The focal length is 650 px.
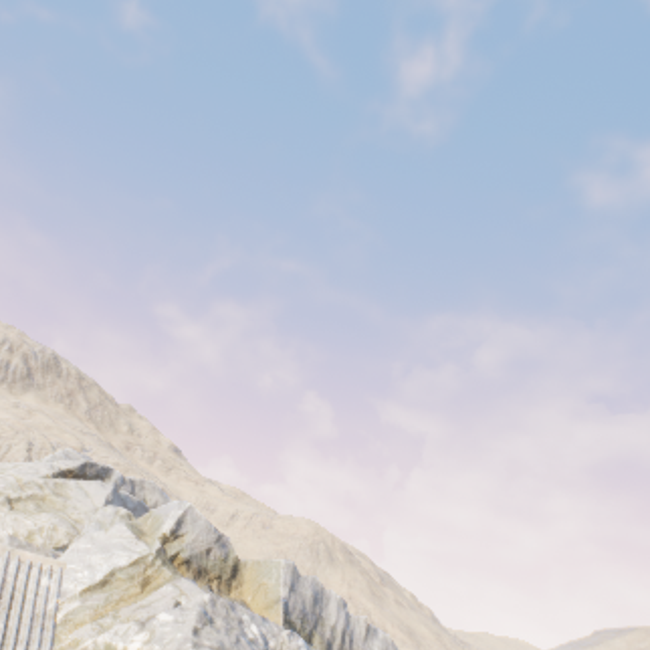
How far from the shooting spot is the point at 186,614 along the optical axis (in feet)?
72.8

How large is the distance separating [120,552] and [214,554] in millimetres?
5175

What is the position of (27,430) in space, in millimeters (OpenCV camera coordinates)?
(-36895, 13554, 75350)

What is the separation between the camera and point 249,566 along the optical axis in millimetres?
33907

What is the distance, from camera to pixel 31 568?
9.89 m

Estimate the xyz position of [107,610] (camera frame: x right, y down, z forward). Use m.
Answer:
(-10.14, 13.48, 27.53)

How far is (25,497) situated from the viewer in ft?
121

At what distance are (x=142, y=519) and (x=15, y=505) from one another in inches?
333

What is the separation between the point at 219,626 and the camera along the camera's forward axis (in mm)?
22721

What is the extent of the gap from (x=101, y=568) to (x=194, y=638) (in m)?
10.3

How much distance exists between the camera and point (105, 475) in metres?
45.6

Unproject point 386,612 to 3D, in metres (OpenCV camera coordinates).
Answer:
(7.34, 35.17, 74.17)

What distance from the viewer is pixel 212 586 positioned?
104 ft

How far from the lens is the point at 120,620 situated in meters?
26.4

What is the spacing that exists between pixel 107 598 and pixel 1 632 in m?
21.8

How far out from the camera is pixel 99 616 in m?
27.0

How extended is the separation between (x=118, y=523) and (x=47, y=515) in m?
6.08
